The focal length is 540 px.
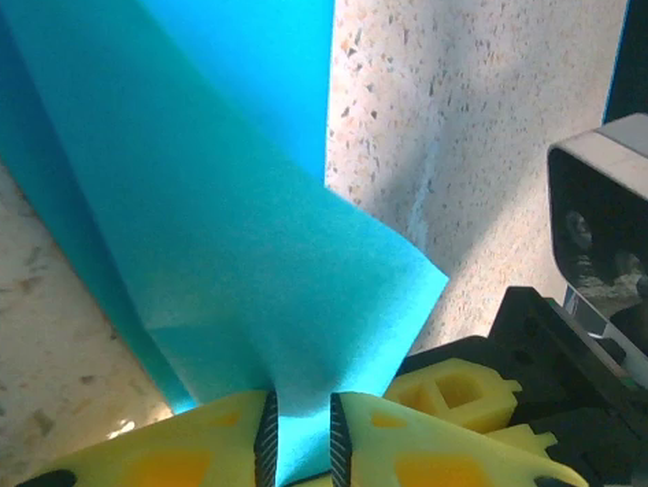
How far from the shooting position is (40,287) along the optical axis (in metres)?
0.069

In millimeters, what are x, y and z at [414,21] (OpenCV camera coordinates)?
(24, -58, 138)

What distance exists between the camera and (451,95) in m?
0.172

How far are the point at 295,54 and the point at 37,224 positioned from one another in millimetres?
57

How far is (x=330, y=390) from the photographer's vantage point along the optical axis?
0.101 metres

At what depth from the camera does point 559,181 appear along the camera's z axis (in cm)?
12.8

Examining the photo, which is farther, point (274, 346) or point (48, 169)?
point (274, 346)

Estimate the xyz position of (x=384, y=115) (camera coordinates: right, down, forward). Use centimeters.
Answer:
(1.5, -3.3, 13.7)

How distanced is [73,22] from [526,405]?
5.06 inches

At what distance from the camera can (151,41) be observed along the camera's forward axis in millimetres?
60

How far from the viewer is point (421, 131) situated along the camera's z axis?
0.159 meters

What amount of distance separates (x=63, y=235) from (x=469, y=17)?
0.146 m

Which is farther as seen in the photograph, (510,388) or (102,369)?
(510,388)

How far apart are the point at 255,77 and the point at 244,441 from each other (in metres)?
0.059

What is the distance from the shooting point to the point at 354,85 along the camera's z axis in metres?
0.121

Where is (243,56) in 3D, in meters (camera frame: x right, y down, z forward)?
(-0.014, -0.032, 0.089)

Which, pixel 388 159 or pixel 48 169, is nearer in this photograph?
pixel 48 169

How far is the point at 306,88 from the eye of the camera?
0.346ft

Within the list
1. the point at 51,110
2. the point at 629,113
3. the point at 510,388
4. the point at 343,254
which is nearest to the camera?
the point at 51,110

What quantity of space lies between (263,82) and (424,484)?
0.069 m

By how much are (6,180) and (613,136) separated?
4.68 inches

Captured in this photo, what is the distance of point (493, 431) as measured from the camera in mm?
130

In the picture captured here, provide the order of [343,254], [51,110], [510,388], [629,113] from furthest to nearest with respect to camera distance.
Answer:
[629,113] → [510,388] → [343,254] → [51,110]
